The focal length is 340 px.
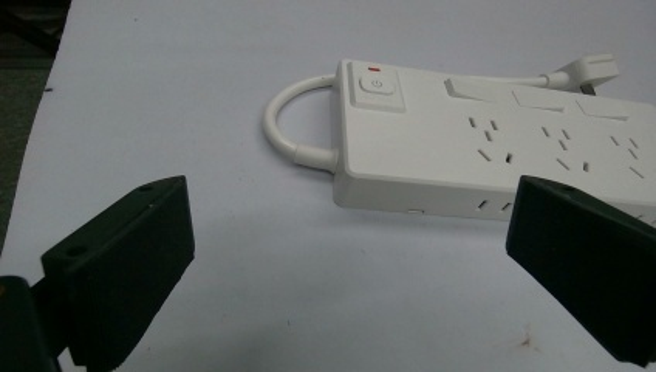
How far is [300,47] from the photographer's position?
0.240 metres

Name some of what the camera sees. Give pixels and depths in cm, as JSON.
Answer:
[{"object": "power strip", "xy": [495, 146], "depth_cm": 17.2}]

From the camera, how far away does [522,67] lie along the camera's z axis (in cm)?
27.6

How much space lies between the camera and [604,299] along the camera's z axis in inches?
2.74

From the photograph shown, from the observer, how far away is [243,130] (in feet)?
0.604

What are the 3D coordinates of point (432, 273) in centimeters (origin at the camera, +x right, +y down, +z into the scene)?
(4.8, 4.0, 15.3)

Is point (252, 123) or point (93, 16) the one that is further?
point (93, 16)

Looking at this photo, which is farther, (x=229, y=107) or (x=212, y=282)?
(x=229, y=107)

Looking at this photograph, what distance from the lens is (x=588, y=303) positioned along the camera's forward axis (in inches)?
2.86

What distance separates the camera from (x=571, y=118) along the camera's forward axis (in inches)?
7.82

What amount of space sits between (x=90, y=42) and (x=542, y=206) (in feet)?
0.830

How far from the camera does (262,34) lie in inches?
9.47

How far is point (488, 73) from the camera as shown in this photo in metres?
0.262

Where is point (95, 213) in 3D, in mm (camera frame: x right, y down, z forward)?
(-100, 12, 143)

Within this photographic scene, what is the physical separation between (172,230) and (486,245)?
0.146 metres

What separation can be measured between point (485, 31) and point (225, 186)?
277mm

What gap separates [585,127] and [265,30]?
0.716ft

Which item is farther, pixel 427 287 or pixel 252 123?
pixel 252 123
